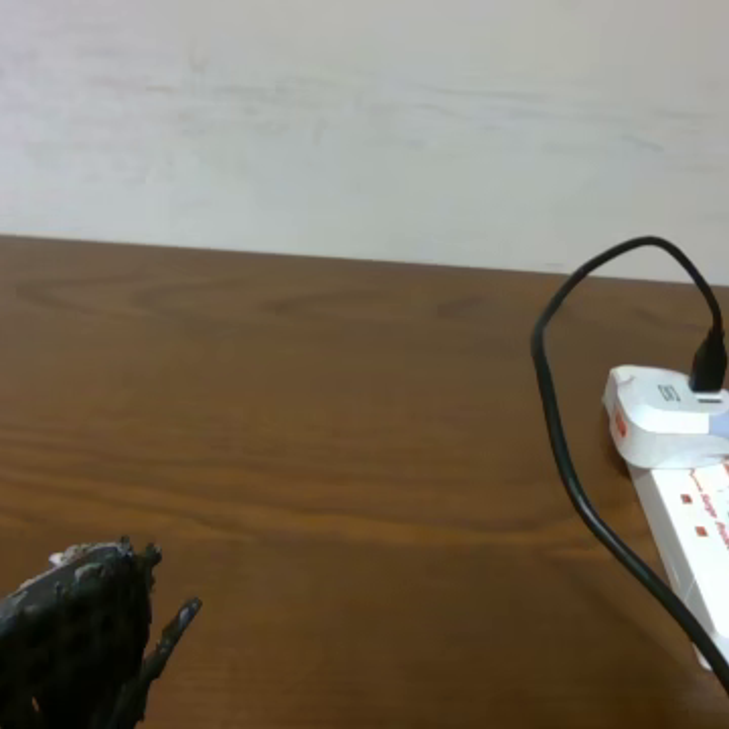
In the gripper's forward direction, the gap from the tips to the white adapter measures 17.3 centimeters.
Centering the tool tip on the white adapter calls for a sideways translation of 12.3 centimeters to the right.
